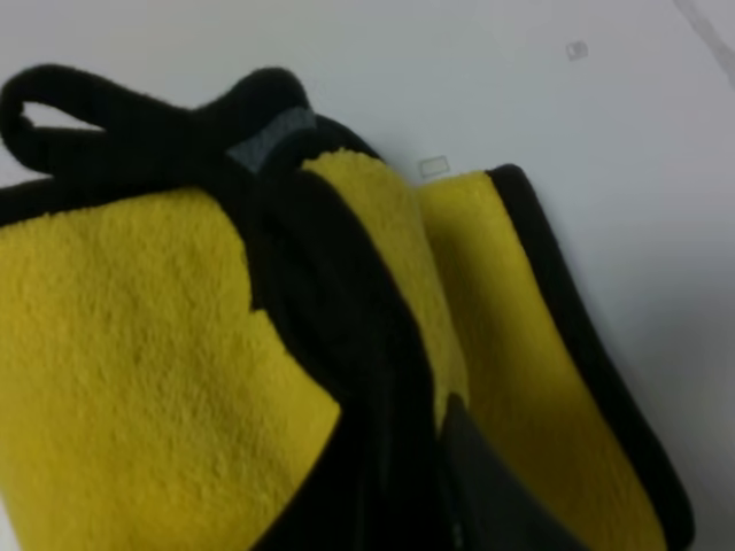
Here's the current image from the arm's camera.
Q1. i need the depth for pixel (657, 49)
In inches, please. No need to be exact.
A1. 9

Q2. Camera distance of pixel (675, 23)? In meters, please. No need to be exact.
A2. 0.22

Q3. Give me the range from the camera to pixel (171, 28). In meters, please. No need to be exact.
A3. 0.22

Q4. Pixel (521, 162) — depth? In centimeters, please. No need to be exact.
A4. 22

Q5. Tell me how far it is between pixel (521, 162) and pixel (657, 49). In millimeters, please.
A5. 58

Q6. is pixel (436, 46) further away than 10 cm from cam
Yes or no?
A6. Yes.

